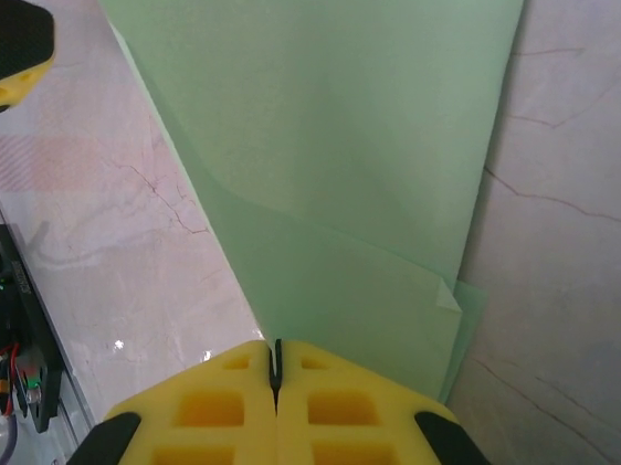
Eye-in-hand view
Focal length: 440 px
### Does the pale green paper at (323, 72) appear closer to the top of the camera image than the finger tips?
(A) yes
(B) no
A

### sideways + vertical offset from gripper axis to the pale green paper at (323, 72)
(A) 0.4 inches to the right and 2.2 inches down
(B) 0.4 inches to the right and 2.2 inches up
B

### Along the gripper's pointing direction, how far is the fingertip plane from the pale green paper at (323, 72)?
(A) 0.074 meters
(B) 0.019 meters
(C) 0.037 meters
C

